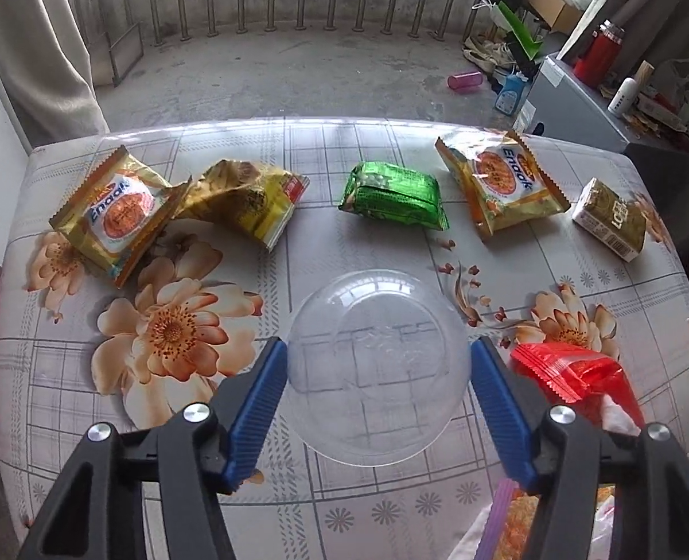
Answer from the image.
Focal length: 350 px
yellow bag in view = 1.
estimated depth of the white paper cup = Not in view.
the spot at [455, 371] camera distance = 11 centimeters.
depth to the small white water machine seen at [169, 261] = Not in view.
flowered tablecloth pixel = [173, 341]
pixel of the red wrapper = [575, 372]
the spot at [170, 222] depth from viewpoint = 24 centimeters.
